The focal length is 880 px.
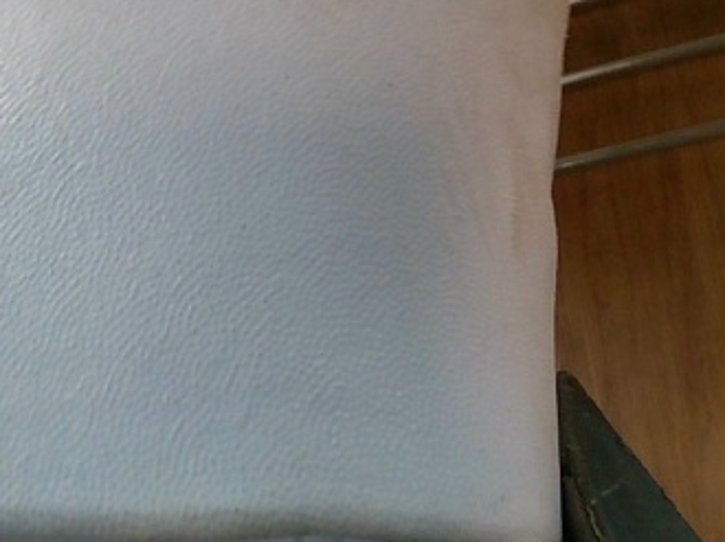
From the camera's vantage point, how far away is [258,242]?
7.1 cm

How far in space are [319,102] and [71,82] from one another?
0.068 ft

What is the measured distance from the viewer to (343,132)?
7.4 centimetres

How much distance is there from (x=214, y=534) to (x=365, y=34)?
0.140 feet

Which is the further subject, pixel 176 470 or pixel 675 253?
pixel 675 253

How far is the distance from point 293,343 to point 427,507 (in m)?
0.016

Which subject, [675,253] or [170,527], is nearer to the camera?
[170,527]

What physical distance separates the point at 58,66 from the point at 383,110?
28mm

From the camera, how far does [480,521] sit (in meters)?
0.069

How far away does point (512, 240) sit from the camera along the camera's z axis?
7.7 centimetres

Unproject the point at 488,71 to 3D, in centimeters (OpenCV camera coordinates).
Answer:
(1.2, -1.8, 7.9)

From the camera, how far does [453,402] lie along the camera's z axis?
71mm

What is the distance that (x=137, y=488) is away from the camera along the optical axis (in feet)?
0.216

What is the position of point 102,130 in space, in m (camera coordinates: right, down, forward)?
(-0.021, -0.012, 0.074)

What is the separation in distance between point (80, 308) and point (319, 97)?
0.084 feet

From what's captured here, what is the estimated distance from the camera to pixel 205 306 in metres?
0.070

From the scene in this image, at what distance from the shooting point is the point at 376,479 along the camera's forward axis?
0.067 m

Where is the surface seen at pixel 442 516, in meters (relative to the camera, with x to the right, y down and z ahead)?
(0.006, 0.019, 0.068)

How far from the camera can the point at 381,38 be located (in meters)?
0.076
